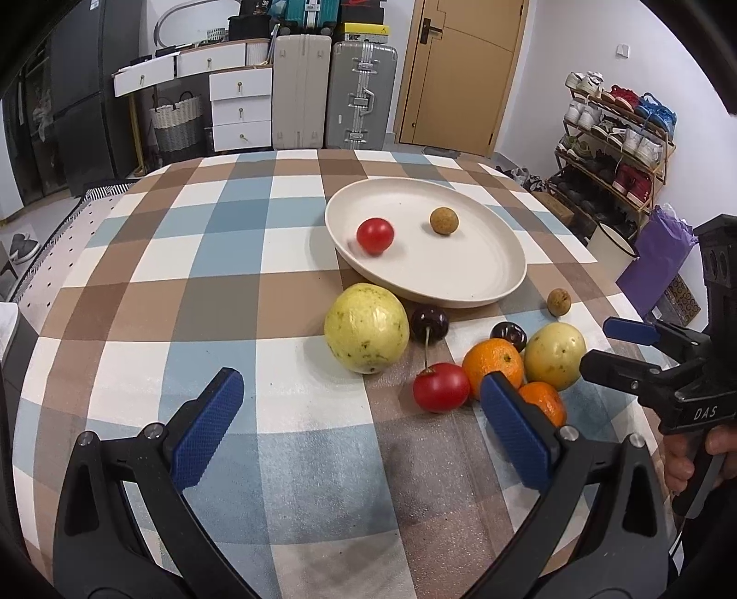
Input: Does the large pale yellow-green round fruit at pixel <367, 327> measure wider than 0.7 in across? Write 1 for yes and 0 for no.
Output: 1
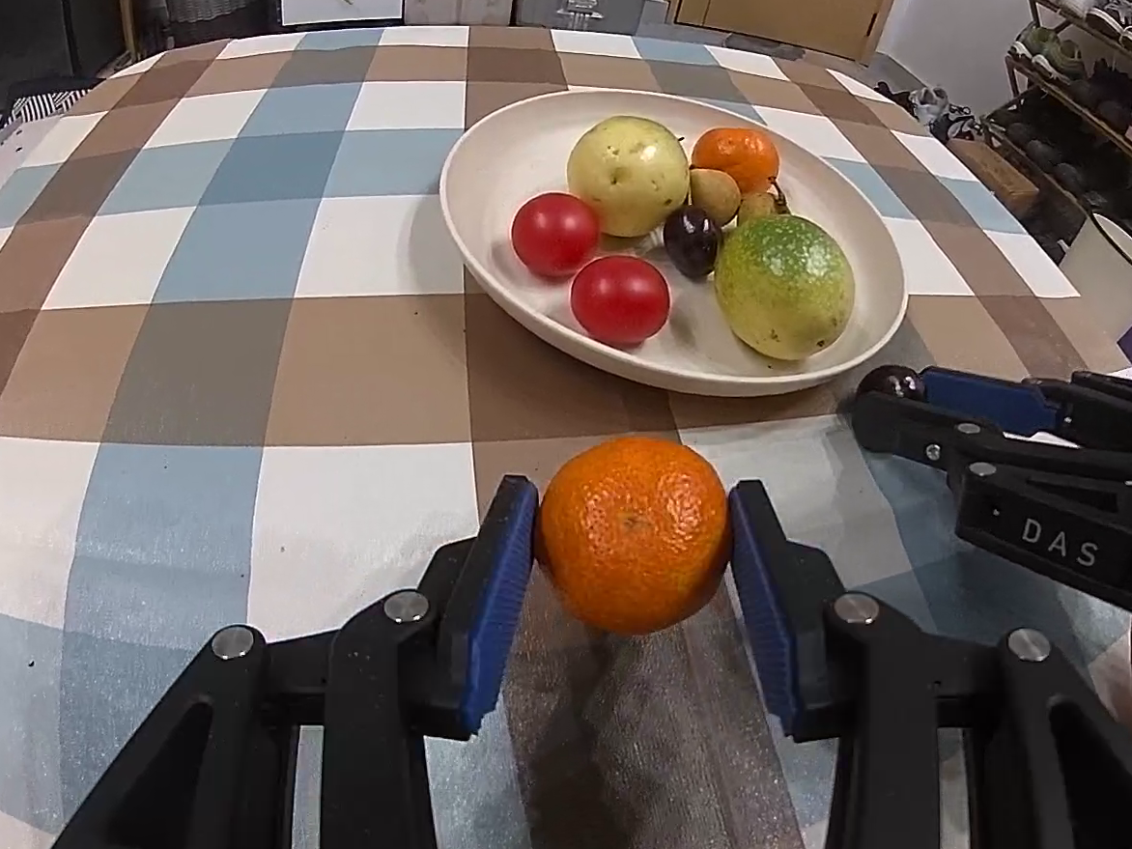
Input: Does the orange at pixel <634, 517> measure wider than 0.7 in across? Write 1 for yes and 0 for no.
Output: 1
